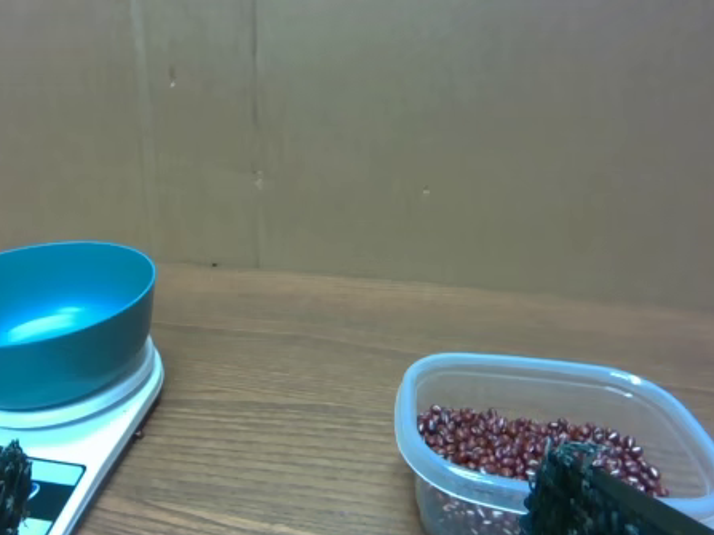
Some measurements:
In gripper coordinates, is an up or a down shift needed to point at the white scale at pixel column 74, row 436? Down.
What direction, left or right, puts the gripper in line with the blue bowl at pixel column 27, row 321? Left.
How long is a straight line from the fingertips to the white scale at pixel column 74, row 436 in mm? About 290 millimetres.
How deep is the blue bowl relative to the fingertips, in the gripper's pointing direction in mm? About 308 millimetres.
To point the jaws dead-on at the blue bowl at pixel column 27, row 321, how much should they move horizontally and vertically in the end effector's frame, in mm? Left by 217 millimetres, then down by 137 millimetres.
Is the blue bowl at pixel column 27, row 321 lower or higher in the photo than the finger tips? Higher.
